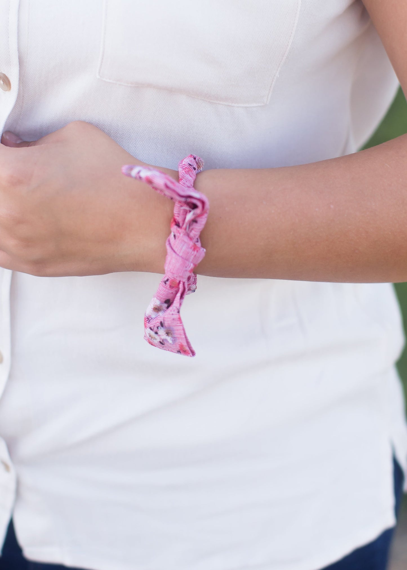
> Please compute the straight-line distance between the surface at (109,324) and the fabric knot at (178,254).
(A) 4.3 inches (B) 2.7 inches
A
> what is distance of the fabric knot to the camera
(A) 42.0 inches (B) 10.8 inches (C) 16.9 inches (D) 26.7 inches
C
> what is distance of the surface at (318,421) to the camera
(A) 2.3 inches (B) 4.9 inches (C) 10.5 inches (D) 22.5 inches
D
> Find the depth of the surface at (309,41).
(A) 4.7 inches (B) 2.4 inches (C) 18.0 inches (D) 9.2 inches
C
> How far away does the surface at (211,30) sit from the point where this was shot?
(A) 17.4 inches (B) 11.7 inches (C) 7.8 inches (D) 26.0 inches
A
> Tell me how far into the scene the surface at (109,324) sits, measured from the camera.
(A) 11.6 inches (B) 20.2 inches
B
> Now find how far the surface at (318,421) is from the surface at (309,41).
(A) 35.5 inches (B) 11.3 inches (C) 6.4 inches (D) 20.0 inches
B
